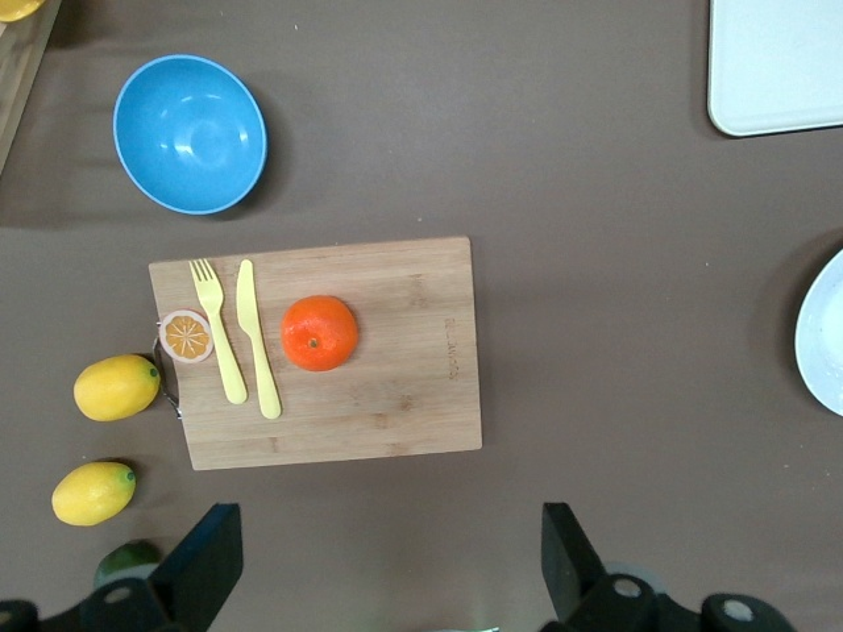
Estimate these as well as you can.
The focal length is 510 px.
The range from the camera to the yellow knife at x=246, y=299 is 53 cm.
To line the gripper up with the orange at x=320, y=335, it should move 9 cm left and 2 cm up.
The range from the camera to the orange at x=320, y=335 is 48 cm.
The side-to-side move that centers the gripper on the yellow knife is 18 cm left.
